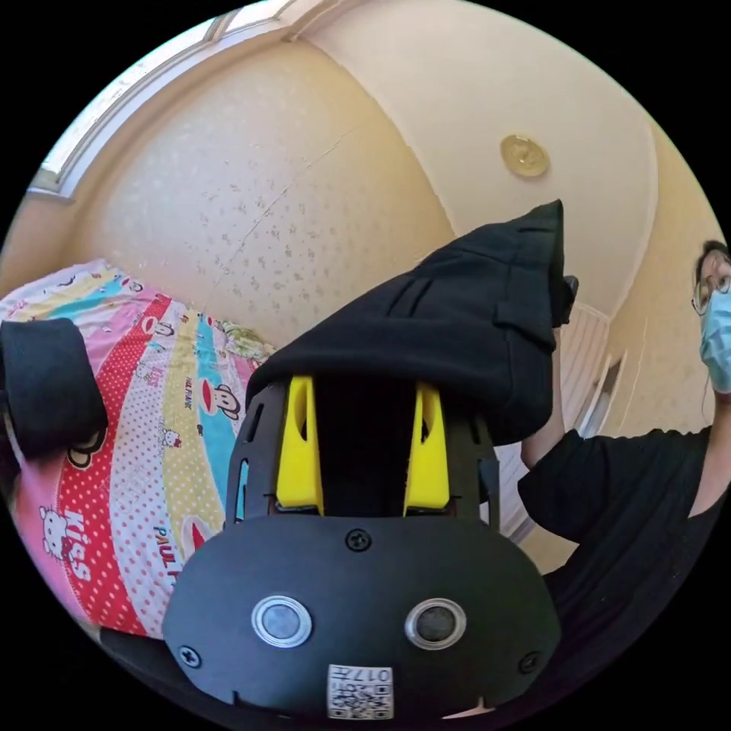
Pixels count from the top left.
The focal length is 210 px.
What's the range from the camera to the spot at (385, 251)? roughly 194.8 centimetres
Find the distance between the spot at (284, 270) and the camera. roughly 155.9 centimetres
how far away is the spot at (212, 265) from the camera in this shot roughly 121.3 centimetres
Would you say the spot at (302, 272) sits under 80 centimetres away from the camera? no
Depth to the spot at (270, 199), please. roughly 119.4 centimetres
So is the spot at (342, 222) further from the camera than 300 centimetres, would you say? no
